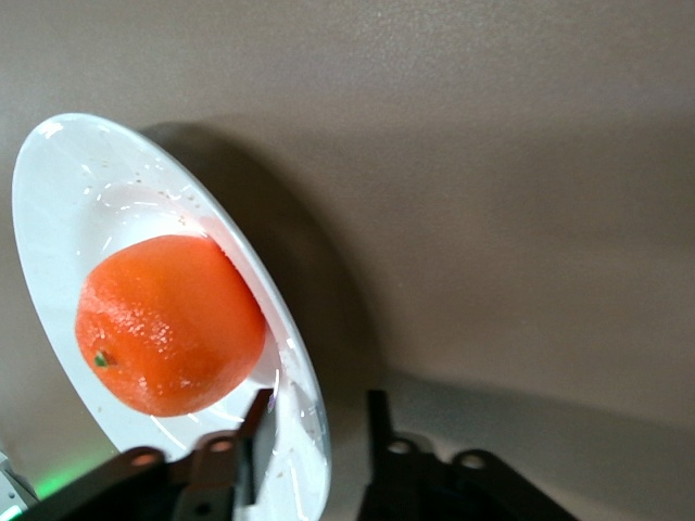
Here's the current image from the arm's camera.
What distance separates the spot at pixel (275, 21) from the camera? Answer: 14.0 centimeters.
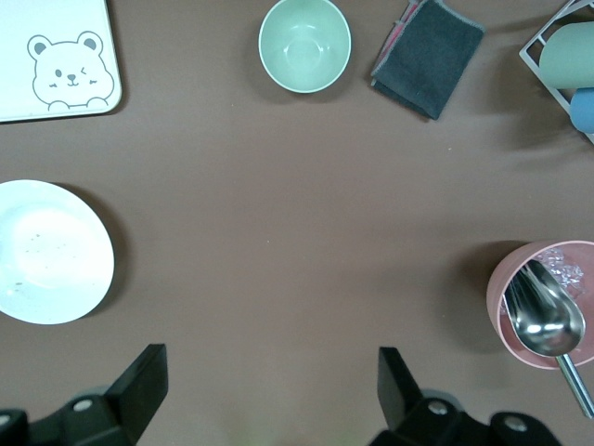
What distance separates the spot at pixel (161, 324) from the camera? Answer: 59.7 centimeters.
